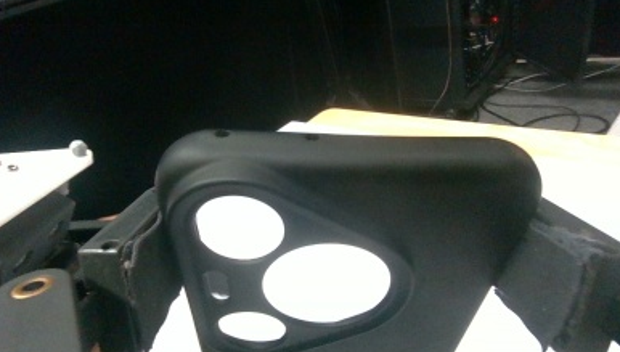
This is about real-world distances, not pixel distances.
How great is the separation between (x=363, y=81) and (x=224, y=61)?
26.28 inches

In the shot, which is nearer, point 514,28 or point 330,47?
point 330,47

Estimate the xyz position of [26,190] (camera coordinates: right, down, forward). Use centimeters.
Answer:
(-11.7, 0.6, 13.8)

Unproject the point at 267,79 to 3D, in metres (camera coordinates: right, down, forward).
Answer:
(-0.165, -0.371, 1.344)

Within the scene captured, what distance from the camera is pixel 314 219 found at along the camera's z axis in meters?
0.07

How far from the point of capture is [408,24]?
1386mm

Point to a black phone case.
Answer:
(344, 261)

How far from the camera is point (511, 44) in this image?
5.998ft

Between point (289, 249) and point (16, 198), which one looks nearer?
point (289, 249)

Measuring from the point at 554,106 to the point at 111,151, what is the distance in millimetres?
1758

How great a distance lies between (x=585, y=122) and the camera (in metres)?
1.42

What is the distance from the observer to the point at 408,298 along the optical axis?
8.3cm

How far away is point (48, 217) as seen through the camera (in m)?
0.16

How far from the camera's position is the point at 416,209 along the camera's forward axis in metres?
0.07

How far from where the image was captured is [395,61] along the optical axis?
149.3 cm

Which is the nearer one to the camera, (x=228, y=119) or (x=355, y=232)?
(x=355, y=232)

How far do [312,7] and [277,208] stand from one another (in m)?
1.48

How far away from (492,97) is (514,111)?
7.43 inches
